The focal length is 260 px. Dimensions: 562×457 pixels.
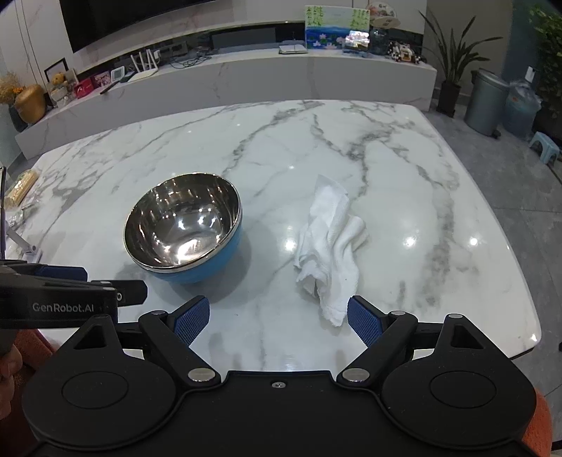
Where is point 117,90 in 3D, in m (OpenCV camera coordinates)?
(-1.065, -0.956, 1.293)

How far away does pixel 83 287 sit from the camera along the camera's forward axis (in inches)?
4.14

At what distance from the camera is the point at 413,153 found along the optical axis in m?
0.42

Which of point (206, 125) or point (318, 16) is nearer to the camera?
point (206, 125)

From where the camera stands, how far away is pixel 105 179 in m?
0.44

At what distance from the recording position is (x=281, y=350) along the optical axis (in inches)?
9.39

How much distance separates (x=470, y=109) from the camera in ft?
4.10

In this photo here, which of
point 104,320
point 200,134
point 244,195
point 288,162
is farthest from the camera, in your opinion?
point 200,134

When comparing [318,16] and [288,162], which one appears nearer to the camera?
[288,162]

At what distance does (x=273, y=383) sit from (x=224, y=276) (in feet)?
0.81

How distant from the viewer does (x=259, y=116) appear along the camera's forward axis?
0.53 m

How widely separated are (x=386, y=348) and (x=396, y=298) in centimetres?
22.0

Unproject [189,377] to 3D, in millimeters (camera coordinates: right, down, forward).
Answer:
(-21, 33, 54)

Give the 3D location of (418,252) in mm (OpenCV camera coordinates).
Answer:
(173, 19, 295)

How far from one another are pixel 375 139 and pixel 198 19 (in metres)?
1.56

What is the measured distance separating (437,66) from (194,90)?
161.8 centimetres

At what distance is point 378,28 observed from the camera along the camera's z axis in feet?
3.78

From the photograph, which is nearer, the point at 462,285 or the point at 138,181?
the point at 462,285

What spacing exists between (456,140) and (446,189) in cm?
122.7

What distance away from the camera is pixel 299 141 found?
0.45 m

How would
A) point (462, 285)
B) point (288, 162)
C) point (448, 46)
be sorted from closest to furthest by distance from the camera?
point (462, 285) → point (288, 162) → point (448, 46)

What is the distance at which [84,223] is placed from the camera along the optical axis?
0.37 metres

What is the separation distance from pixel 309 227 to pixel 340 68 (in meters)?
1.37
